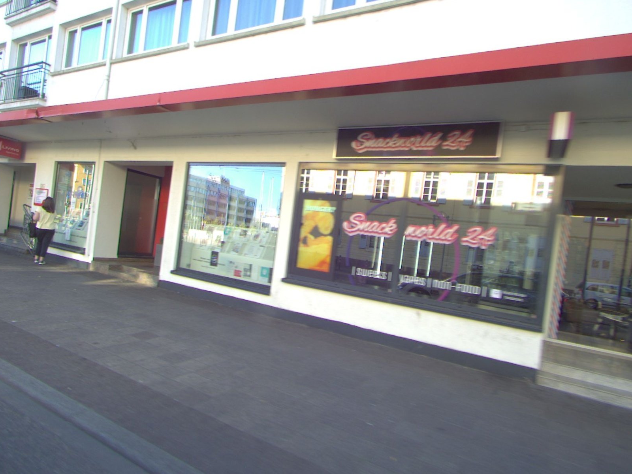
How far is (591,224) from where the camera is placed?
1161cm

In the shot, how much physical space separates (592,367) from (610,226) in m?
7.69

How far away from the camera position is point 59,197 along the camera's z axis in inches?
441

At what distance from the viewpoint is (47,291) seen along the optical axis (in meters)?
6.88

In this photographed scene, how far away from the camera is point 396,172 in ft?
21.0

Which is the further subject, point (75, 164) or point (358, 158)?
point (75, 164)

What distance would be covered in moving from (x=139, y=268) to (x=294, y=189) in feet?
16.3

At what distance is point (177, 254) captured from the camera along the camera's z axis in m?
8.49

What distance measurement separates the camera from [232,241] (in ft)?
27.9

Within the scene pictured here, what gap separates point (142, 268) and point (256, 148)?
4688 millimetres

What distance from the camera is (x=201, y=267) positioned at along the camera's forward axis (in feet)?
28.5

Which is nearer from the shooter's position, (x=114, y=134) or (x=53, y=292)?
(x=53, y=292)

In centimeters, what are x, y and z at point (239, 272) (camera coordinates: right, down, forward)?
(-160, 71, 809)

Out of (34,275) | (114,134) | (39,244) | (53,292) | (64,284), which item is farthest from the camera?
(39,244)

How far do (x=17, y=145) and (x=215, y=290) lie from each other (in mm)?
8879

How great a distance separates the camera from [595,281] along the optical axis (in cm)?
1145

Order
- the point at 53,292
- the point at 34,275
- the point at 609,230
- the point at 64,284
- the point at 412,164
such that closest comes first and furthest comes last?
1. the point at 412,164
2. the point at 53,292
3. the point at 64,284
4. the point at 34,275
5. the point at 609,230

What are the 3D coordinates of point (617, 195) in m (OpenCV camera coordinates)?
(4.90, -0.64, 6.66)

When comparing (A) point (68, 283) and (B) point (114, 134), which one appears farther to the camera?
(B) point (114, 134)

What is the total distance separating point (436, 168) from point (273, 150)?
303cm

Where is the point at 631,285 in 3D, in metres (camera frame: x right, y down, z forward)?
(8.14, 1.22, 10.55)

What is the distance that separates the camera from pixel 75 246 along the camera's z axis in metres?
10.5

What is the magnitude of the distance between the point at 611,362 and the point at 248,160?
265 inches
